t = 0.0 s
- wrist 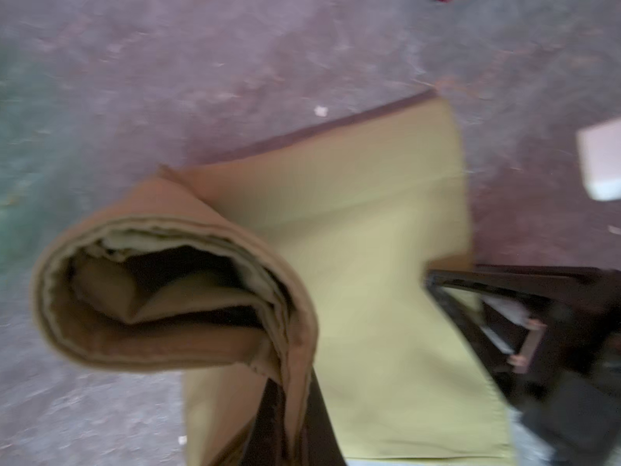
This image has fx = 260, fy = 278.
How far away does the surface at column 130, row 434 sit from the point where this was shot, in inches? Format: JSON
{"result_in": 8.7}
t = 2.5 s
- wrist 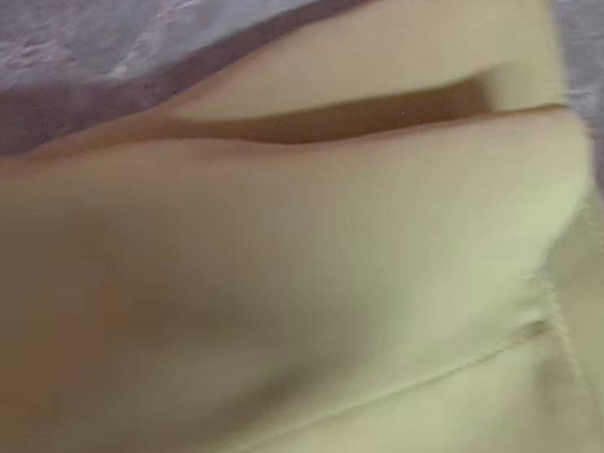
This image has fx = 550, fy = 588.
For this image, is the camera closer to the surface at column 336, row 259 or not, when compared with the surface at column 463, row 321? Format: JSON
{"result": true}
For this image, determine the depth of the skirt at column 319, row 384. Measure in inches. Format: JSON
{"result_in": 6.0}
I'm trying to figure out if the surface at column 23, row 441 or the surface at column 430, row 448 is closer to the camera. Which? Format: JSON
{"result": "surface at column 23, row 441"}
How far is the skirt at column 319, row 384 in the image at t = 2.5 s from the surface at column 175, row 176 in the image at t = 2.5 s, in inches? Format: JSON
{"result_in": 2.6}
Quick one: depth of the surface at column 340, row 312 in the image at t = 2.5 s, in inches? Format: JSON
{"result_in": 5.8}
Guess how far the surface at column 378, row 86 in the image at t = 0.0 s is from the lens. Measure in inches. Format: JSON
{"result_in": 8.5}
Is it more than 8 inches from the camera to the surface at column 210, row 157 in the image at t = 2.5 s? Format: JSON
{"result": false}
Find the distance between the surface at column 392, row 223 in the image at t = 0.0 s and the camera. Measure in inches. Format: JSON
{"result_in": 8.0}
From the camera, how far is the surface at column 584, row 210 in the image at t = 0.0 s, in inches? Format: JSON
{"result_in": 8.3}
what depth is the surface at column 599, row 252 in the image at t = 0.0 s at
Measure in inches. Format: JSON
{"result_in": 8.3}
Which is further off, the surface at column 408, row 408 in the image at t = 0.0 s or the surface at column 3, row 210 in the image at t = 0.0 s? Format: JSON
{"result": "surface at column 3, row 210 in the image at t = 0.0 s"}
